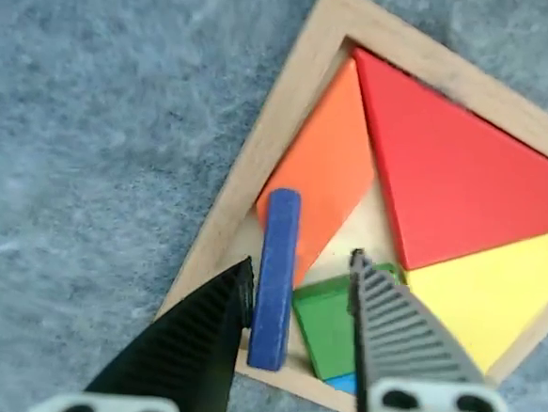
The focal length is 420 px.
Is point (501, 56) farther from the camera than point (158, 312)? Yes or no? No.
Would you say point (232, 68) lies more than 25 centimeters from where the camera is? Yes or no? No.
Give me the depth of point (20, 50). Tell me briefly. About 11.8 centimeters.
camera to point (335, 8) distance pls
Tell me briefly. Roughly 10.8 centimeters.
Give me the range from the camera to point (382, 272). Answer in a sentence. It's about 11.5 centimeters away.
Estimate depth: point (337, 161). Tell me briefly. Close to 12.1 centimeters.
